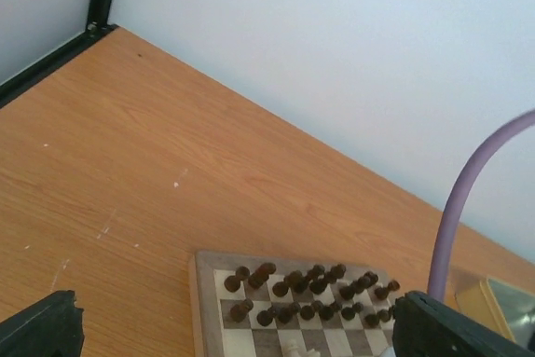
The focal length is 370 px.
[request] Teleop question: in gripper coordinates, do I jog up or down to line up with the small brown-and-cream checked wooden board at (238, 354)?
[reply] Down.
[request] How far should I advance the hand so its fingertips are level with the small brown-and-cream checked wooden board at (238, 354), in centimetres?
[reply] ~17.0 centimetres.
